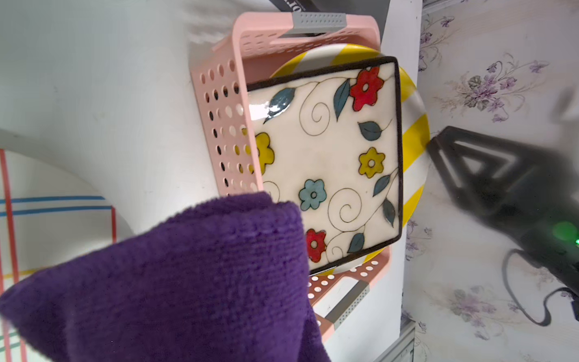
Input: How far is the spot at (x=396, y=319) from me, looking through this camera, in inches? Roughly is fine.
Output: 26 in.
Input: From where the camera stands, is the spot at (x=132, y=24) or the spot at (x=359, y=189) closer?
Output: The spot at (x=132, y=24).
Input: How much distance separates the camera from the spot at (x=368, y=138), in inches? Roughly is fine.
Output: 13 in.
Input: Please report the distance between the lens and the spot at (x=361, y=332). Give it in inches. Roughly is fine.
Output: 21 in.
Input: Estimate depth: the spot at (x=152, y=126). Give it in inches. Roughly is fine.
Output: 9 in.
